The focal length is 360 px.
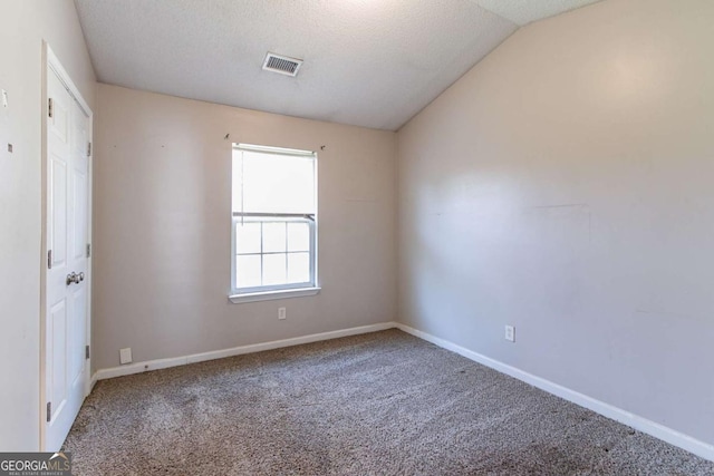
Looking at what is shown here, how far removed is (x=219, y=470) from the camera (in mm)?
1755

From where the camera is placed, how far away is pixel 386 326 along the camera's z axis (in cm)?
418

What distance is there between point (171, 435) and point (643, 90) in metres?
3.38

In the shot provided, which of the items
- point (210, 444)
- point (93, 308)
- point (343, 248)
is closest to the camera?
point (210, 444)

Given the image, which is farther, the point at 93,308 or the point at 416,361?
the point at 416,361

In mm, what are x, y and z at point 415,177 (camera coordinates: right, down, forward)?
(630, -648, 3895)

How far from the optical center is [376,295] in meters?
4.11

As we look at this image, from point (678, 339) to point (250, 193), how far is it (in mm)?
3254

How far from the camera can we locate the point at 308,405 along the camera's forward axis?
2.42 metres

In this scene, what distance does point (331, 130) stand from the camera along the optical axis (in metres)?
3.79

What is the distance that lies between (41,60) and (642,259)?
3246 mm

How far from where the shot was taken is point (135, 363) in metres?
2.91

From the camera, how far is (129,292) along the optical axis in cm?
288

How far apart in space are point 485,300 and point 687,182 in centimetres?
158

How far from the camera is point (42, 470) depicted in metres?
1.55

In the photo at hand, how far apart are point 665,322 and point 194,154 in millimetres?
3525

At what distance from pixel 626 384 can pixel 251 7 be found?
3316mm

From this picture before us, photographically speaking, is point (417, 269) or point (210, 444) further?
point (417, 269)

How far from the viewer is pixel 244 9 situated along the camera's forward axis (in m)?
2.33

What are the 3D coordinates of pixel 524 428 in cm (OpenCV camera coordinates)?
(99, 113, 214)

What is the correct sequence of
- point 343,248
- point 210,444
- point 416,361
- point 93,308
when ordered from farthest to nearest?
point 343,248
point 416,361
point 93,308
point 210,444

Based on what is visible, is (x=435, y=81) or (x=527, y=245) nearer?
(x=527, y=245)

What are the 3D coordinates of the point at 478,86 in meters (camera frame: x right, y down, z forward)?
(1.05, -1.32, 3.14)
